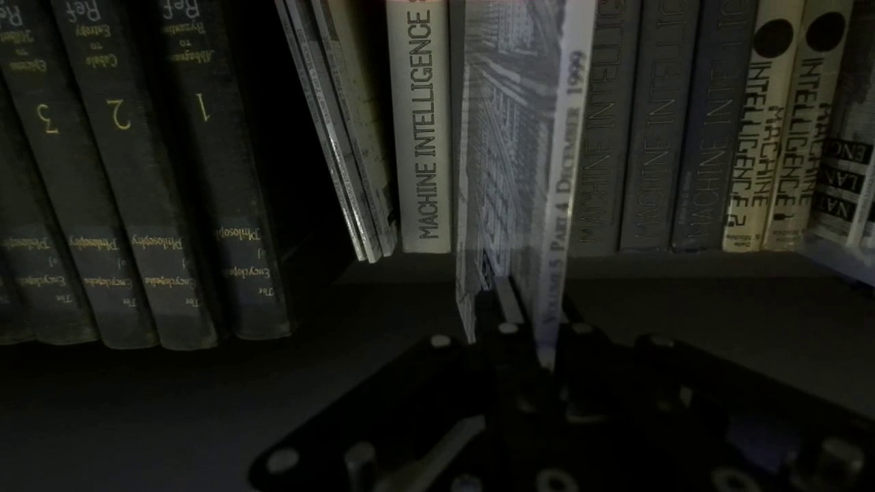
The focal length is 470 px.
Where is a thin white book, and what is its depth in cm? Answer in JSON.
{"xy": [546, 156], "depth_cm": 11.1}
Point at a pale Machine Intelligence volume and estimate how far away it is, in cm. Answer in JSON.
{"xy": [421, 136], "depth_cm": 34.4}
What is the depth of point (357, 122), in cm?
32.2
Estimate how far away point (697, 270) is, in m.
0.534
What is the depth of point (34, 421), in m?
0.369
